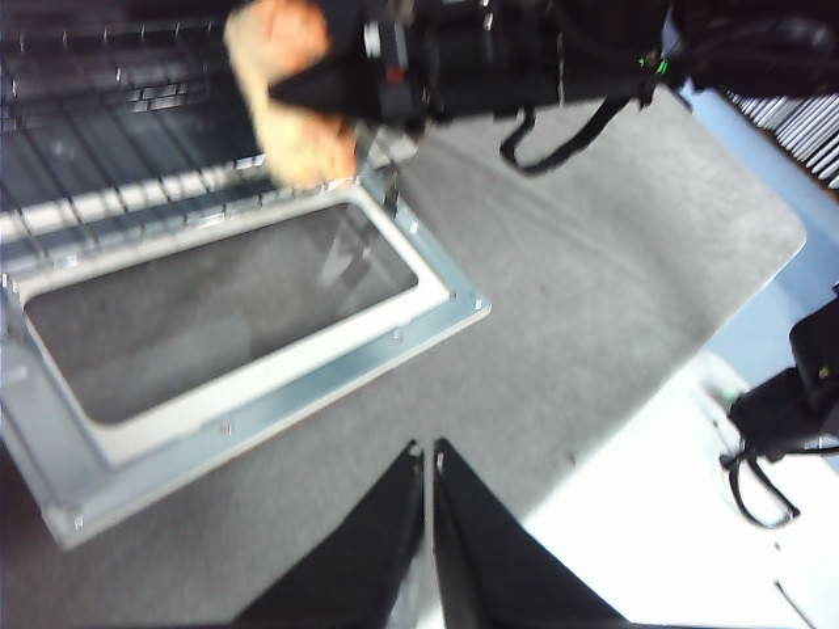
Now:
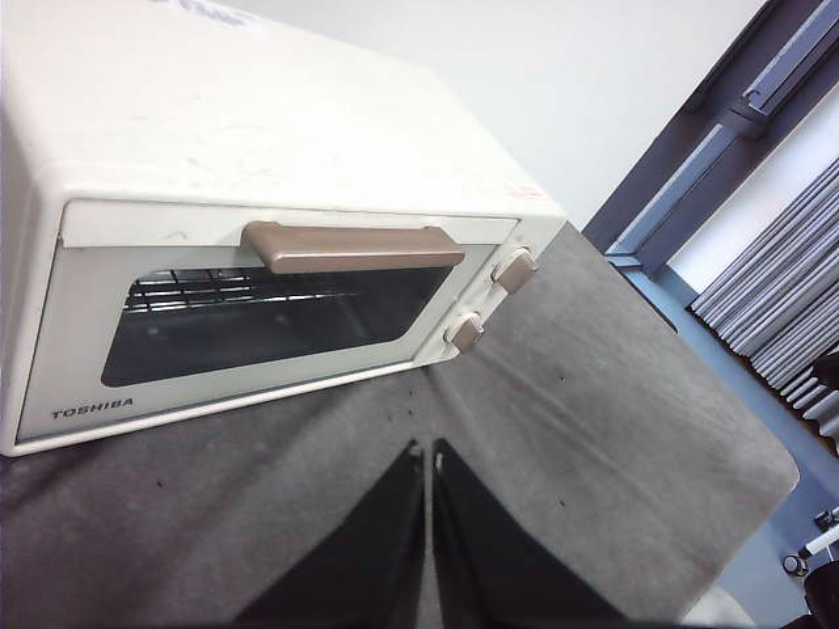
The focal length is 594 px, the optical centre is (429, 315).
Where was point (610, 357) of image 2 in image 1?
[601, 136]
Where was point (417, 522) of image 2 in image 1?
on the gripper
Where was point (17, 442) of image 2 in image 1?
out of view
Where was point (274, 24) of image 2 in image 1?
out of view
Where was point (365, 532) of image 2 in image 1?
on the gripper
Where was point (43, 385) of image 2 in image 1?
out of view
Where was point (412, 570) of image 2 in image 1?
on the gripper
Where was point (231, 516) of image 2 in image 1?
[186, 335]
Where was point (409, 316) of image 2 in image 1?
hidden
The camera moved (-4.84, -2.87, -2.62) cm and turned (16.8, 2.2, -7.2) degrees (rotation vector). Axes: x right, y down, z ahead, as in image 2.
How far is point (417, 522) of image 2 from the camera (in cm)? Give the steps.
In image 1: it moves with the camera, so can't triangulate
Depth ~ 9.7 cm
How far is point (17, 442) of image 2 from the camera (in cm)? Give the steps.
In image 1: out of view, so can't triangulate
Depth ~ 31.2 cm
